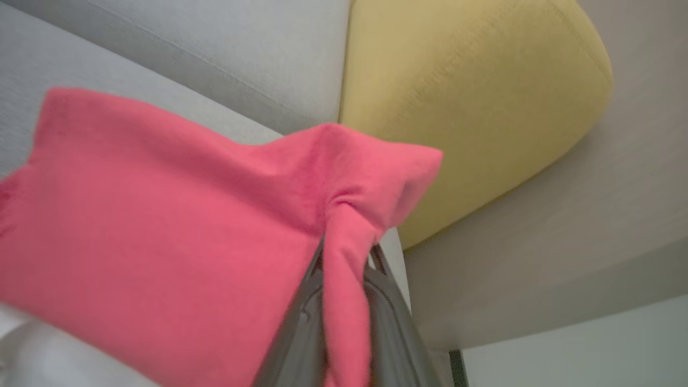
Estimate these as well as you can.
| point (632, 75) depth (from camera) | 40.4 centimetres |
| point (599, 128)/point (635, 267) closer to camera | Point (635, 267) |
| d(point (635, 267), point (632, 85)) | 29.2 centimetres |
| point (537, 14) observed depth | 31.3 centimetres |
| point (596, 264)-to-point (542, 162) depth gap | 7.6 centimetres |
